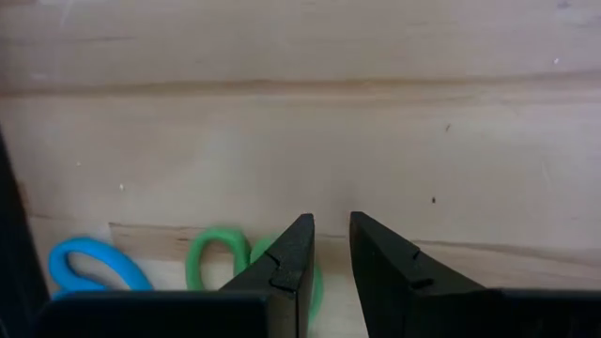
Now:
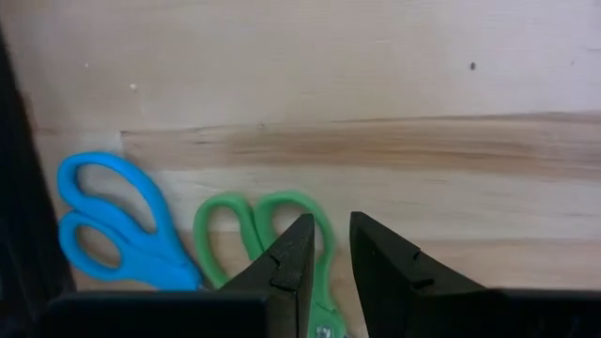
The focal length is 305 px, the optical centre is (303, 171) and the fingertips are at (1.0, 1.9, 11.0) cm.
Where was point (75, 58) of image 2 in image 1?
[68, 157]
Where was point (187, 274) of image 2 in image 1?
out of view
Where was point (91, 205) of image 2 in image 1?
[80, 283]
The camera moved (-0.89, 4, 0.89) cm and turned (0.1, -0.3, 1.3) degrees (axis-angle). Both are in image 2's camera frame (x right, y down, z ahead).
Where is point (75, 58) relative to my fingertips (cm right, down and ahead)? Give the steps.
In image 1: (68, 157)
Lens distortion: small
Without the rotation = (68, 157) rotated by (-0.1, 0.3, -1.3) degrees = (70, 163)
Parallax in y = 163 - 58 = 105 px
Pixels from centre = 163 - 171 = -8 px
Depth = (focal length · move down - pixels from centre · move ahead) / parallax = (305 · 4 - (-8) · 0.89) / 105 = (1220 - (-7.12)) / 105 = 1227.12 / 105 = 11.7 cm
Right of the camera ≈ -8.9 cm
Down from the camera ≈ -4.4 cm
From the fingertips = (right, down, depth) - fingertips = (-8.9, -4.4, 11.7) - (1.0, 1.9, 11.0) = (-9.9, -6.3, 0.7) cm
Between the fingers? no
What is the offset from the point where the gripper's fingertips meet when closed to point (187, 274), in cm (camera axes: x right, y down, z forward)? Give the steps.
In image 1: out of view, so can't triangulate
Depth ≈ 12.6 cm
Right of the camera = (x - centre x) · depth / focal length = (187 - 303) · 12.6 / 305 = -4.8 cm
Down from the camera = (y - centre y) · depth / focal length = (274 - 171) · 12.6 / 305 = 4.3 cm
From the fingertips = (right, down, depth) - fingertips = (-4.8, 4.3, 12.6) - (1.0, 1.9, 11.0) = (-5.8, 2.4, 1.6) cm
Between the fingers? no
